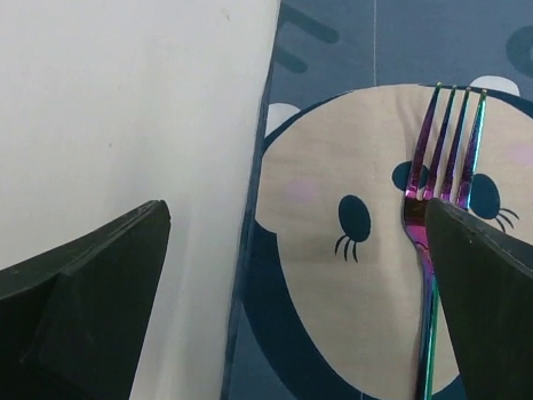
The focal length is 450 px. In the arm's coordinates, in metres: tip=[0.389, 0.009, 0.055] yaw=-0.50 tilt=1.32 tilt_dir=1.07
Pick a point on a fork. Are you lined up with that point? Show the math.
Fork: at (414, 206)
Where the gripper would land if lowered vertically: (295, 239)
Error right in the image: about 0.049 m
Error up in the image: about 0.014 m
Image right, in the arm's axes = (cos(yaw), sin(yaw)) = (cos(-0.50), sin(-0.50)) = (0.878, -0.479)
Image up, in the arm's axes = (-sin(yaw), cos(yaw)) = (0.479, 0.878)
Move = error right * image right + error up * image up = 0.049 * (0.878, -0.479) + 0.014 * (0.479, 0.878) = (0.050, -0.011) m
New position = tip + move = (0.389, 0.009) + (0.050, -0.011) = (0.439, -0.002) m
Distance to move = sqrt(0.050^2 + (-0.011)^2) = 0.051 m
Lined up (within 0.02 m)? 0.051 >= 0.02, so no
